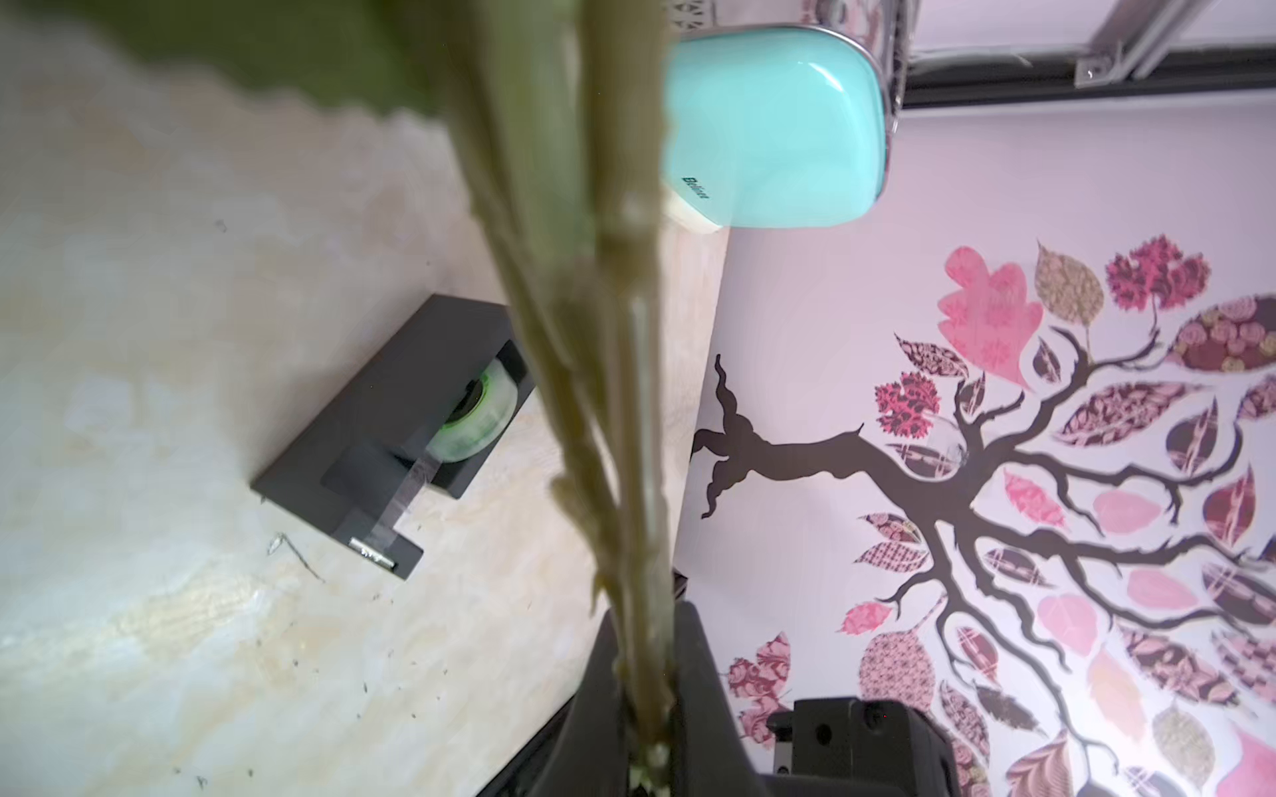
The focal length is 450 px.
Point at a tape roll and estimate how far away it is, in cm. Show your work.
Position in the image: (480, 416)
Edge pixels: (459, 404), (501, 432)
Span in pixels = √((501 - 459)² + (432 - 404)²) = 50 px
Actual span ≈ 2.1 cm
Depth = focal length × actual span / span in pixels = 450 × 2.1 / 50 = 18.9 cm
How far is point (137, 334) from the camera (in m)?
0.14
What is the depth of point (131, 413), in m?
0.14
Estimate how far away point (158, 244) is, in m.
0.14
